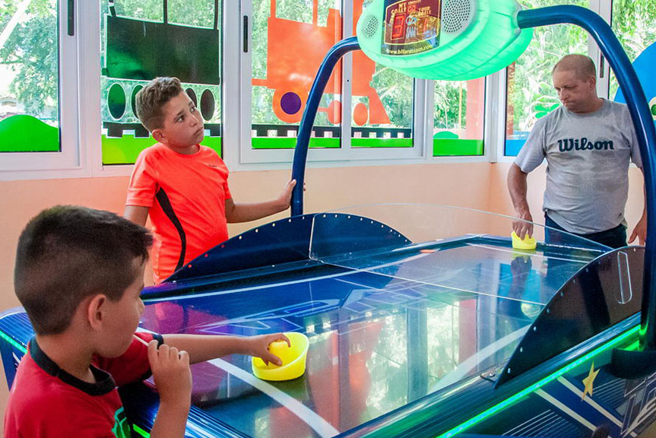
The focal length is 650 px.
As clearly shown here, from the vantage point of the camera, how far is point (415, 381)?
1.21 metres

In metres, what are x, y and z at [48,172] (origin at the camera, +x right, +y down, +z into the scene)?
(-1.13, -0.19, 2.63)

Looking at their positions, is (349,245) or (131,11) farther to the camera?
(131,11)

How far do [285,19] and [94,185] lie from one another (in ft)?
4.91

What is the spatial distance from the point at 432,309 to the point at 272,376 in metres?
0.62

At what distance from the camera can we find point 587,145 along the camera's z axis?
2876mm

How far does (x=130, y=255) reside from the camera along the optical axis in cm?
98

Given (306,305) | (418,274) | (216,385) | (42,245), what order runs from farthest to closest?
(418,274) → (306,305) → (216,385) → (42,245)

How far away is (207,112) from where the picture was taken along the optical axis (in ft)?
10.6

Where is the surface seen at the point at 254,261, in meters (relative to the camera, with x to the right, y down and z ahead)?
(-0.24, 0.14, 2.12)

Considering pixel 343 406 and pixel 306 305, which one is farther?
pixel 306 305

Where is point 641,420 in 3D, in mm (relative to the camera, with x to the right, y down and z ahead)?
(849, 544, 1765)

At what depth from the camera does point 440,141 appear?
4.87 m

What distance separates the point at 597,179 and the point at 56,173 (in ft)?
7.57

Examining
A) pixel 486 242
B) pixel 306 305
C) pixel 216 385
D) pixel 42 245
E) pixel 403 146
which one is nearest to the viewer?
pixel 42 245

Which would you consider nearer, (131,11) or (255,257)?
(255,257)

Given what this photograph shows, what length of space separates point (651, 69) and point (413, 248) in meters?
2.83

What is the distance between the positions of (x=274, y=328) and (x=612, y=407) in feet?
2.70

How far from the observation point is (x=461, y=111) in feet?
16.7

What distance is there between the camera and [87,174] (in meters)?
2.74

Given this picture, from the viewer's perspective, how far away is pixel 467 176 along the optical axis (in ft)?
16.6

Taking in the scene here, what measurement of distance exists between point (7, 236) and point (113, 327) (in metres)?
1.78

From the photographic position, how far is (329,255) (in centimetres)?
230
